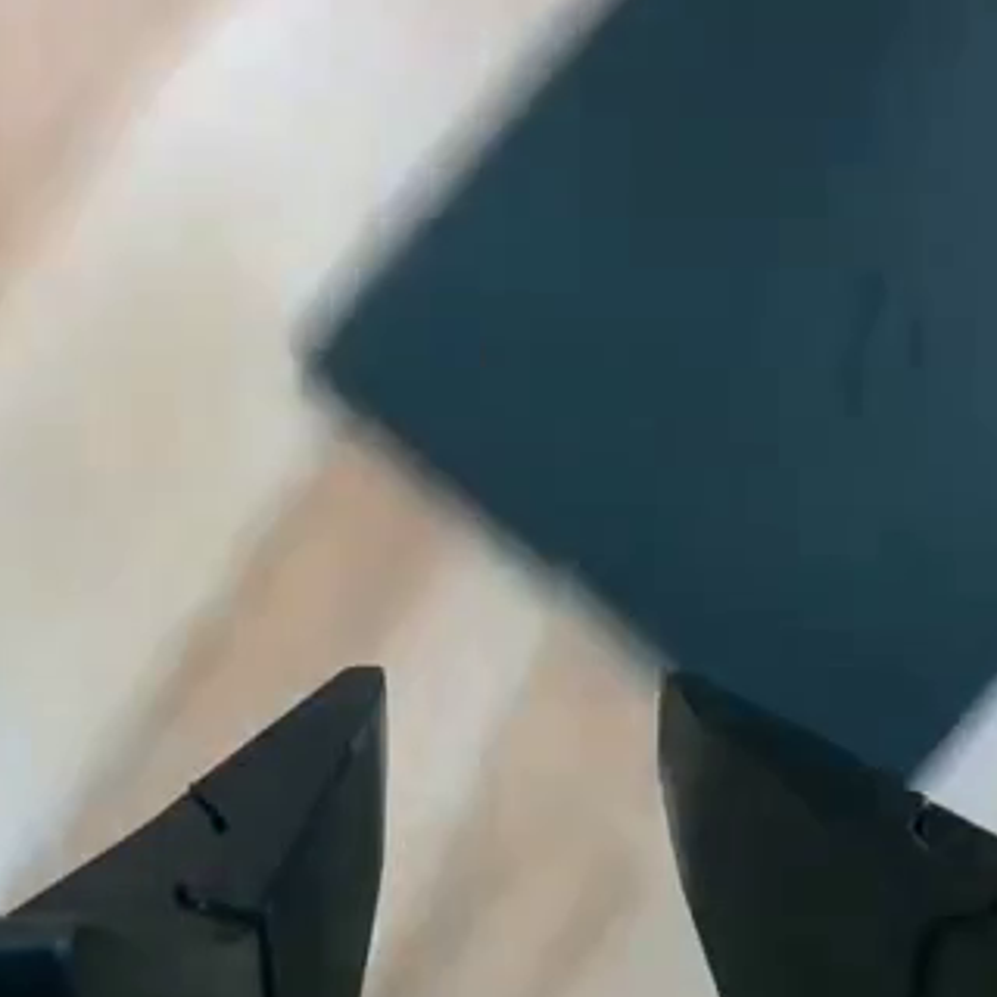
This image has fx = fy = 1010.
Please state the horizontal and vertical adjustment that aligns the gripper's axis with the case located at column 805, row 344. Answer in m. 0.054 meters to the right, 0.027 meters up
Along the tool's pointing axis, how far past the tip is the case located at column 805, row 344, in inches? Roughly 3.2 inches
